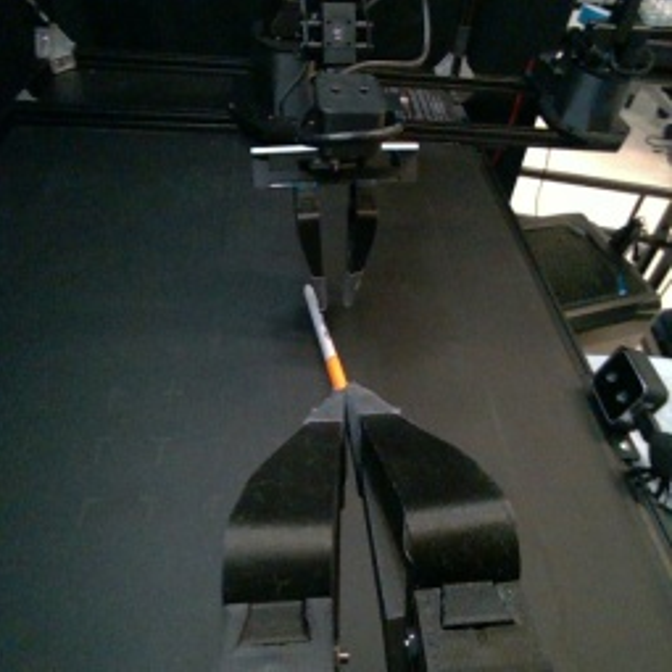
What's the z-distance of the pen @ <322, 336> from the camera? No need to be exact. 43 centimeters or so.
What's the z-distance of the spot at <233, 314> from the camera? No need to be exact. 45 centimeters or so.
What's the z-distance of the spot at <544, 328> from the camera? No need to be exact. 49 centimeters or so.
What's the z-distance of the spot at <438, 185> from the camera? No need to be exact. 63 centimeters or so.
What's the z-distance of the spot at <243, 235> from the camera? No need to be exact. 52 centimeters or so.
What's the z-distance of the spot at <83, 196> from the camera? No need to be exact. 53 centimeters or so.
